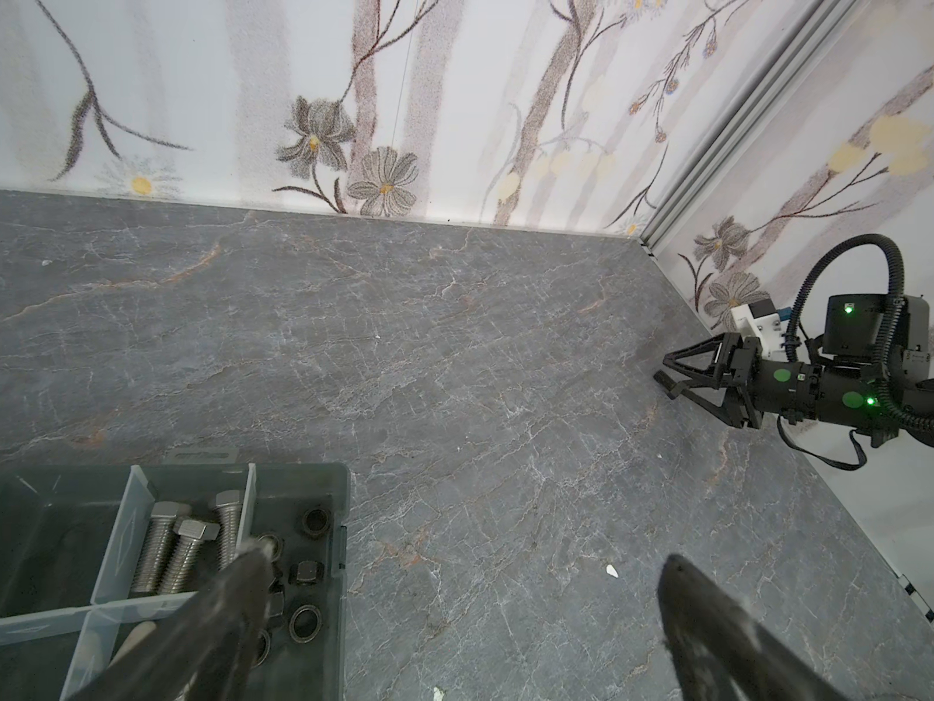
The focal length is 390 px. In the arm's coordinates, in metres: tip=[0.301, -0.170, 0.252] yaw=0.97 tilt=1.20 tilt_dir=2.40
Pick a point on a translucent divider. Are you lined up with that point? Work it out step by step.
Translucent divider: pixel (16, 629)
Going straight down, the gripper lands at: (346, 652)
Offset right in the picture: about -0.163 m
Offset up in the picture: about 0.007 m
Picture right, in the arm's axes = (cos(yaw), sin(yaw)) = (cos(0.97), sin(0.97)) = (0.565, 0.825)
Picture up, in the arm's axes = (-sin(yaw), cos(yaw)) = (-0.825, 0.565)
Move = offset right * picture right + offset up * picture up = -0.163 * (0.565, 0.825) + 0.007 * (-0.825, 0.565) = (-0.098, -0.131) m
Goal = tip + move = (0.301, -0.170) + (-0.098, -0.131) = (0.203, -0.301) m
Distance to move = sqrt((-0.098)^2 + (-0.131)^2) = 0.164 m
Lined up (within 0.02 m)? 0.164 >= 0.02, so no
